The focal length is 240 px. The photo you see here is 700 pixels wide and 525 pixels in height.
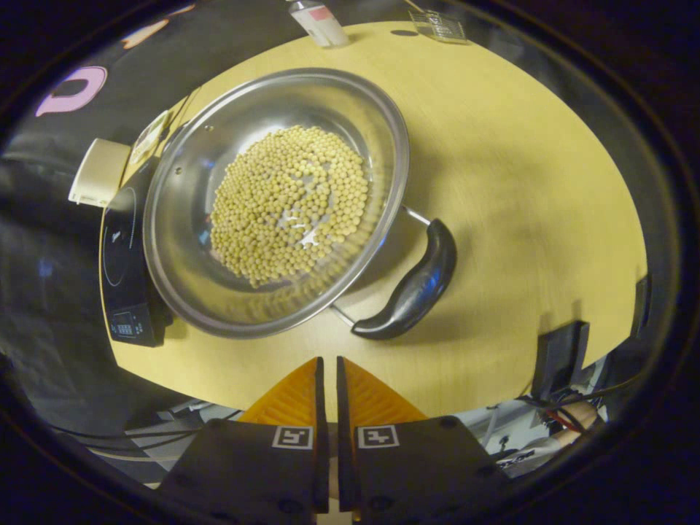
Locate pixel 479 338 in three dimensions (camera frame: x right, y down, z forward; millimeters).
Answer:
(108, 69, 160)

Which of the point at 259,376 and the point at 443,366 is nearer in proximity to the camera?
the point at 443,366

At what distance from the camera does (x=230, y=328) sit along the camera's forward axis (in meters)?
0.14

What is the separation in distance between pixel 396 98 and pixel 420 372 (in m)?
0.31

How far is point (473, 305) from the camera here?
165 millimetres

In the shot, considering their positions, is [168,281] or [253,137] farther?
[253,137]

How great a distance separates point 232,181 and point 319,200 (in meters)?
0.12

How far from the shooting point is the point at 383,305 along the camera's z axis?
0.609 ft

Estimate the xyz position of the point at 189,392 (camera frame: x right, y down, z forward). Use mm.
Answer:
(-252, 240, 252)

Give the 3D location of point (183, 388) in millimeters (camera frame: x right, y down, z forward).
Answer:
(-271, 239, 257)

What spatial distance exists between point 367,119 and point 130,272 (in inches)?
14.06

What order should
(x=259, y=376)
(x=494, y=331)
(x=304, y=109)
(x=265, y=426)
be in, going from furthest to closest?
(x=259, y=376) > (x=304, y=109) > (x=494, y=331) > (x=265, y=426)

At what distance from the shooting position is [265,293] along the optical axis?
199 millimetres

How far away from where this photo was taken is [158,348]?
0.916 feet

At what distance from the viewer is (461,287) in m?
0.17

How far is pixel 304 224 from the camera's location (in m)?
0.21

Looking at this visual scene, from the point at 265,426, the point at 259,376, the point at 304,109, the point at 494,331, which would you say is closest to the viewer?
the point at 265,426

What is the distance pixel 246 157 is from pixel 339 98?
14.0cm

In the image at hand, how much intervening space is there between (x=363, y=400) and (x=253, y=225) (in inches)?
8.09

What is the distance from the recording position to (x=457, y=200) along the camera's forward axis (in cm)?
17.3

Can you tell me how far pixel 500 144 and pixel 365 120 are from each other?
133 mm

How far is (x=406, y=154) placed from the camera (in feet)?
0.38

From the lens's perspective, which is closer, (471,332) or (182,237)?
(471,332)
